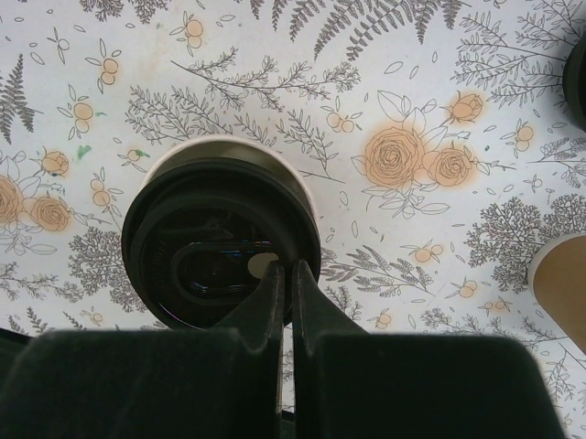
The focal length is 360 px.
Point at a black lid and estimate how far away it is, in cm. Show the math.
Position in the image: (212, 214)
Endpoints: (129, 275), (297, 199)
Span in pixels = sqrt((297 - 129)^2 + (275 - 199)^2) = 184 px
Real span ≈ 7.9 cm
Depth = focal length * real span / span in pixels = 360 * 7.9 / 184 = 15.5 cm
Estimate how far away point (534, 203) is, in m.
0.253
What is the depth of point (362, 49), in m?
0.226
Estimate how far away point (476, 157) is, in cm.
24.5
